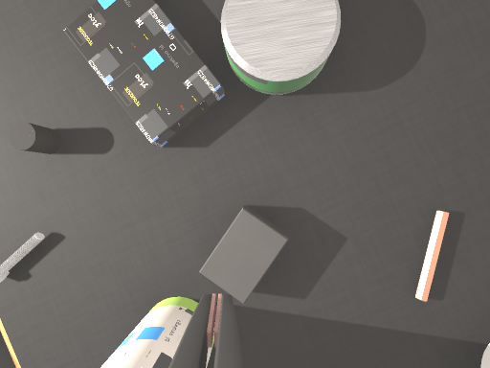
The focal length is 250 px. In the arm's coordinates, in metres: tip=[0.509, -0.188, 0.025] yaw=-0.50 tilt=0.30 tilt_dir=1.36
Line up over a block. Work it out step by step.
Block: pixel (244, 254)
Spot straight below the gripper: (232, 258)
Error right in the picture ≈ 0.008 m
Error up in the picture ≈ 0.003 m
Picture right, in the arm's axes = (cos(yaw), sin(yaw)) = (cos(-0.50), sin(-0.50)) = (0.878, -0.479)
Picture up, in the arm's axes = (-sin(yaw), cos(yaw)) = (0.479, 0.878)
Move = error right × picture right + error up × picture up = 0.008 × (0.878, -0.479) + 0.003 × (0.479, 0.878) = (0.008, -0.001) m
Goal = tip + move = (0.509, -0.188) + (0.008, -0.001) = (0.517, -0.189) m
Distance to move = √(0.008² + (-0.001)²) = 0.008 m
Lined up already (within 0.02 m)? 0.008 < 0.02, so yes
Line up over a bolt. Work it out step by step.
Bolt: pixel (19, 254)
Spot straight below the gripper: (232, 258)
Error right in the picture ≈ -0.184 m
Error up in the picture ≈ -0.005 m
Picture right, in the arm's axes = (cos(yaw), sin(yaw)) = (cos(-0.50), sin(-0.50)) = (0.878, -0.479)
Picture up, in the arm's axes = (-sin(yaw), cos(yaw)) = (0.479, 0.878)
Move = error right × picture right + error up × picture up = -0.184 × (0.878, -0.479) + (-0.005) × (0.479, 0.878) = (-0.164, 0.084) m
Goal = tip + move = (0.509, -0.188) + (-0.164, 0.084) = (0.345, -0.104) m
Distance to move = √((-0.164)² + 0.084²) = 0.184 m
Lined up already (within 0.02 m)? 0.184 ≥ 0.02, so no
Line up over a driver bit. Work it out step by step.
Driver bit: pixel (432, 255)
Spot straight below the gripper: (232, 258)
Error right in the picture ≈ 0.154 m
Error up in the picture ≈ 0.002 m
Picture right, in the arm's axes = (cos(yaw), sin(yaw)) = (cos(-0.50), sin(-0.50)) = (0.878, -0.479)
Picture up, in the arm's axes = (-sin(yaw), cos(yaw)) = (0.479, 0.878)
Move = error right × picture right + error up × picture up = 0.154 × (0.878, -0.479) + 0.002 × (0.479, 0.878) = (0.136, -0.072) m
Goal = tip + move = (0.509, -0.188) + (0.136, -0.072) = (0.645, -0.260) m
Distance to move = √(0.136² + (-0.072)²) = 0.154 m
Lined up already (within 0.02 m)? 0.154 ≥ 0.02, so no
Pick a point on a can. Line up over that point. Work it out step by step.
Can: pixel (278, 41)
Spot straight below the gripper: (232, 258)
Error right in the picture ≈ 0.032 m
Error up in the picture ≈ 0.156 m
Picture right, in the arm's axes = (cos(yaw), sin(yaw)) = (cos(-0.50), sin(-0.50)) = (0.878, -0.479)
Picture up, in the arm's axes = (-sin(yaw), cos(yaw)) = (0.479, 0.878)
Move = error right × picture right + error up × picture up = 0.032 × (0.878, -0.479) + 0.156 × (0.479, 0.878) = (0.103, 0.122) m
Goal = tip + move = (0.509, -0.188) + (0.103, 0.122) = (0.612, -0.066) m
Distance to move = √(0.103² + 0.122²) = 0.160 m
Lined up already (within 0.02 m)? 0.160 ≥ 0.02, so no
